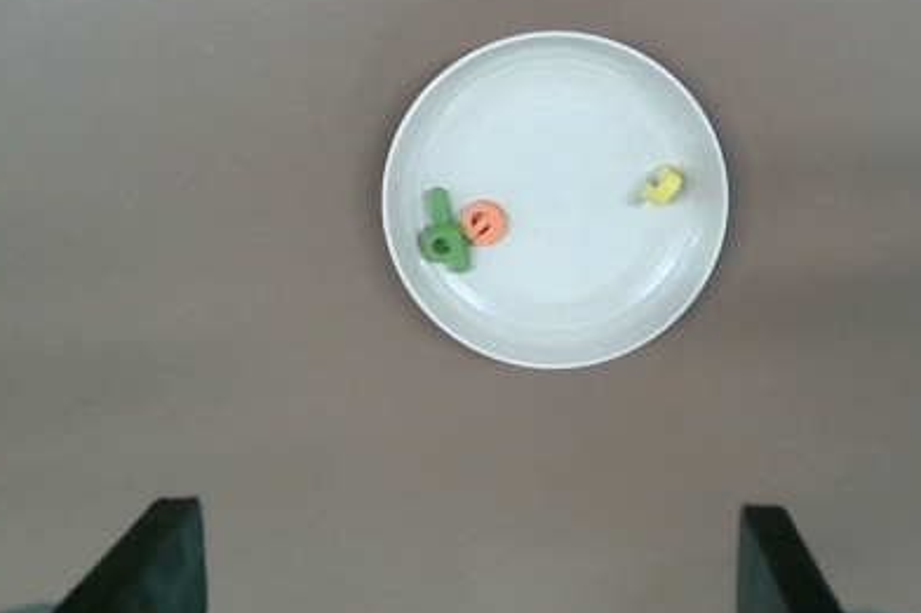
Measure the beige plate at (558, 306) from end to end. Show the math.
True size ~ 19.9 cm
Opposite edges: (381, 200), (729, 200)
Size in pixels = 729 - 381 = 348 px
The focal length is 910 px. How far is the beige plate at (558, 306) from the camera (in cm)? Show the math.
Depth = focal length * true size / size in pixels = 910 * 19.9 / 348 = 52.0 cm
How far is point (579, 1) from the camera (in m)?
0.52
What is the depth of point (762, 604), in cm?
13.1
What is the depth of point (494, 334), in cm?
54.8
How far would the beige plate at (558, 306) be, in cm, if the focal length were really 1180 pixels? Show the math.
Depth = focal length * true size / size in pixels = 1180 * 19.9 / 348 = 67.5 cm
